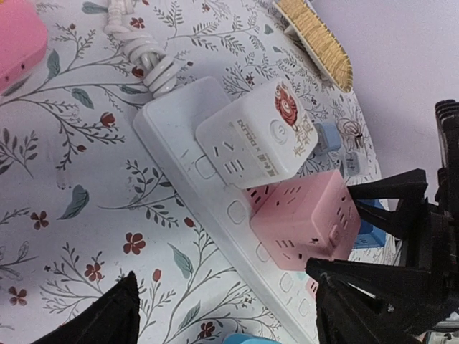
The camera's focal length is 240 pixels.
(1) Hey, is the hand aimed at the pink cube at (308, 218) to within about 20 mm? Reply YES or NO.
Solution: NO
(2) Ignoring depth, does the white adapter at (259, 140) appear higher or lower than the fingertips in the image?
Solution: higher
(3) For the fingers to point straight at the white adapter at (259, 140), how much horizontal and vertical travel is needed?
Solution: 17 mm right, 43 mm up
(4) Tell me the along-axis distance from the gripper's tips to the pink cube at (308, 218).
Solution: 56 mm
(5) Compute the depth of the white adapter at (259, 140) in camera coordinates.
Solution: 136 mm
